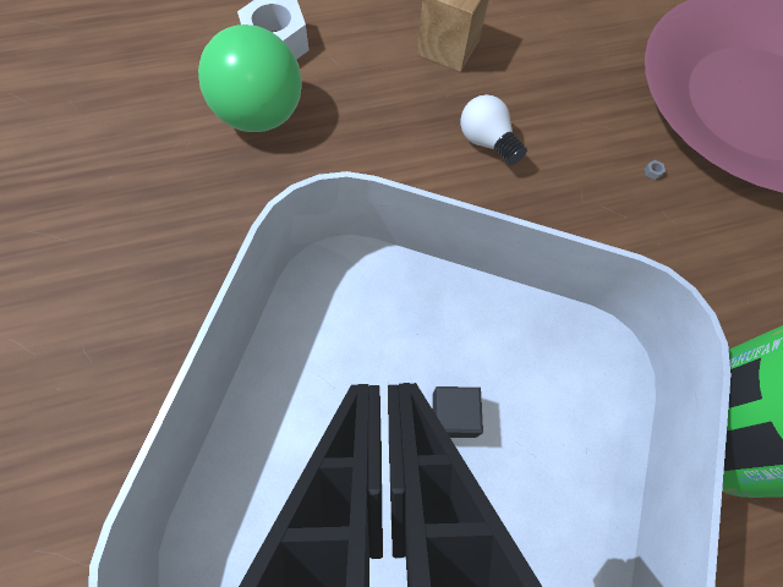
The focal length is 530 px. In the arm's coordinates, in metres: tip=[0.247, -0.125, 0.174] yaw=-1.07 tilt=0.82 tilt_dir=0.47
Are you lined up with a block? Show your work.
Block: at (450, 31)
Going straight down, the gripper lands at: (376, 468)
Offset right in the picture ≈ 0.049 m
Offset up in the picture ≈ 0.252 m
Picture right, in the arm's axes = (cos(yaw), sin(yaw)) = (cos(-1.07), sin(-1.07)) = (0.480, -0.877)
Picture up, in the arm's axes = (-sin(yaw), cos(yaw)) = (0.877, 0.480)
Move = offset right * picture right + offset up * picture up = 0.049 * (0.480, -0.877) + 0.252 * (0.877, 0.480) = (0.245, 0.078) m
Target = tip + move = (0.247, -0.125) + (0.245, 0.078) = (0.492, -0.047) m
Length of the move = sqrt(0.245^2 + 0.078^2) = 0.257 m
Lined up (within 0.02 m)? 0.257 >= 0.02, so no
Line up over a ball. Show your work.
Ball: at (250, 78)
Going straight down, the gripper lands at: (376, 468)
Offset right in the picture ≈ -0.064 m
Offset up in the picture ≈ 0.192 m
Picture right, in the arm's axes = (cos(yaw), sin(yaw)) = (cos(-1.07), sin(-1.07)) = (0.480, -0.877)
Picture up, in the arm's axes = (-sin(yaw), cos(yaw)) = (0.877, 0.480)
Move = offset right * picture right + offset up * picture up = -0.064 * (0.480, -0.877) + 0.192 * (0.877, 0.480) = (0.138, 0.148) m
Target = tip + move = (0.247, -0.125) + (0.138, 0.148) = (0.385, 0.023) m
Length of the move = sqrt(0.138^2 + 0.148^2) = 0.202 m
Lined up already (within 0.02 m)? 0.202 >= 0.02, so no
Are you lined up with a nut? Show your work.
Nut: at (657, 168)
Going straight down, the gripper lands at: (376, 468)
Offset right in the picture ≈ 0.174 m
Offset up in the picture ≈ 0.170 m
Picture right, in the arm's axes = (cos(yaw), sin(yaw)) = (cos(-1.07), sin(-1.07)) = (0.480, -0.877)
Picture up, in the arm's axes = (-sin(yaw), cos(yaw)) = (0.877, 0.480)
Move = offset right * picture right + offset up * picture up = 0.174 * (0.480, -0.877) + 0.170 * (0.877, 0.480) = (0.233, -0.071) m
Target = tip + move = (0.247, -0.125) + (0.233, -0.071) = (0.480, -0.196) m
Length of the move = sqrt(0.233^2 + (-0.071)^2) = 0.244 m
Lined up (within 0.02 m)? 0.244 >= 0.02, so no
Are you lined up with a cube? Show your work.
Cube: at (459, 410)
Going straight down, the gripper lands at: (376, 468)
Offset right in the picture ≈ 0.038 m
Offset up in the picture ≈ 0.023 m
Picture right, in the arm's axes = (cos(yaw), sin(yaw)) = (cos(-1.07), sin(-1.07)) = (0.480, -0.877)
Picture up, in the arm's axes = (-sin(yaw), cos(yaw)) = (0.877, 0.480)
Move = offset right * picture right + offset up * picture up = 0.038 * (0.480, -0.877) + 0.023 * (0.877, 0.480) = (0.038, -0.022) m
Target = tip + move = (0.247, -0.125) + (0.038, -0.022) = (0.285, -0.147) m
Length of the move = sqrt(0.038^2 + (-0.022)^2) = 0.044 m
Lined up (within 0.02 m)? 0.044 >= 0.02, so no
